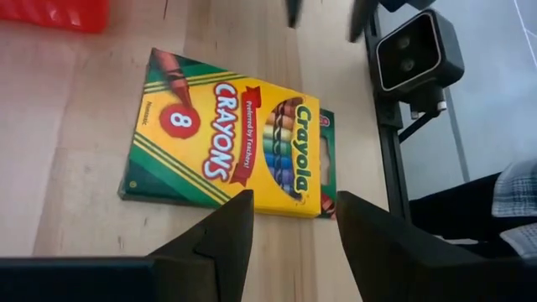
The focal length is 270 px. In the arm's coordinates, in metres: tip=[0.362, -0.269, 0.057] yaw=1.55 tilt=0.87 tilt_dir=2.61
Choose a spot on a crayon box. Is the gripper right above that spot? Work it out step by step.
Crayon box: at (231, 144)
Spot straight below the gripper: (261, 210)
Offset right in the image ≈ -0.018 m
Offset up in the image ≈ 0.032 m
Image right, in the arm's axes = (cos(yaw), sin(yaw)) = (cos(1.55), sin(1.55)) = (0.021, 1.000)
Image up, in the arm's axes = (-sin(yaw), cos(yaw)) = (-1.000, 0.021)
Move = offset right × image right + offset up × image up = -0.018 × (0.021, 1.000) + 0.032 × (-1.000, 0.021) = (-0.032, -0.017) m
Goal = tip + move = (0.362, -0.269) + (-0.032, -0.017) = (0.330, -0.286) m
Distance to move = √((-0.032)² + (-0.017)²) = 0.036 m
Lined up (within 0.02 m)? 0.036 ≥ 0.02, so no
